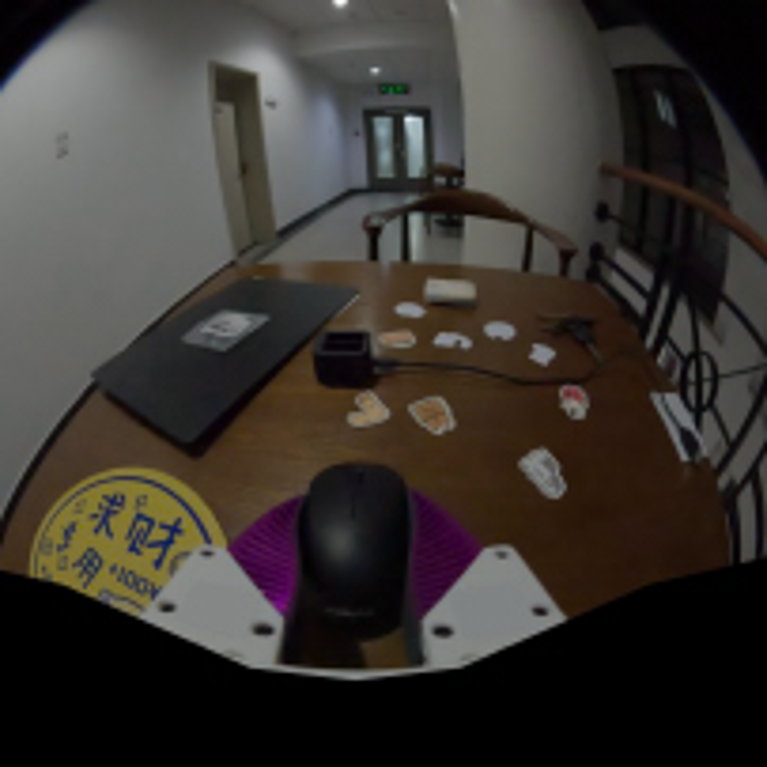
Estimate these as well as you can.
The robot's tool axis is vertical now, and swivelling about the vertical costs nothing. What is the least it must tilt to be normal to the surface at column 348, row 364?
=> Around 81 deg.
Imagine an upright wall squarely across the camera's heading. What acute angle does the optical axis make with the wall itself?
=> Around 50 deg.
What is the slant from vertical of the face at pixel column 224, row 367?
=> Around 88 deg.
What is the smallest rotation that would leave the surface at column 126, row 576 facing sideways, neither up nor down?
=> Around 89 deg.
